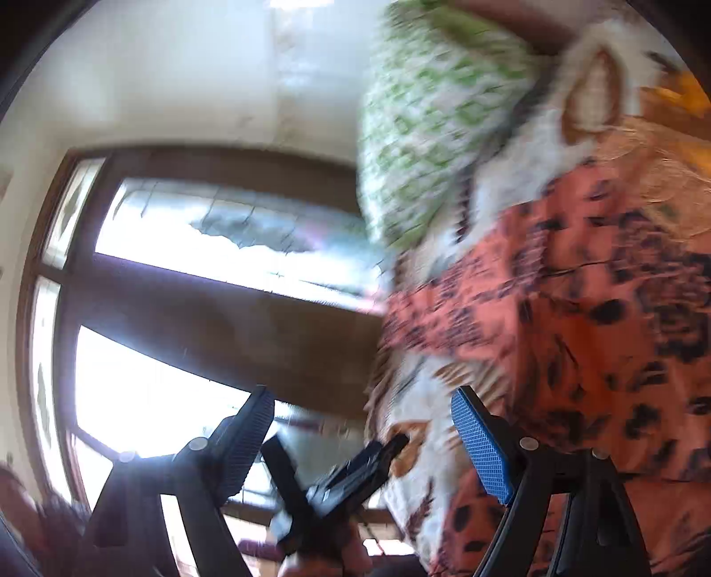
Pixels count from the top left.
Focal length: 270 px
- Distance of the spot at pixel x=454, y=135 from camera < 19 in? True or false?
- true
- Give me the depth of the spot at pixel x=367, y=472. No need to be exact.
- 9 in
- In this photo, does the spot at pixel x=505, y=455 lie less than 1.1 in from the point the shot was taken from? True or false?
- false
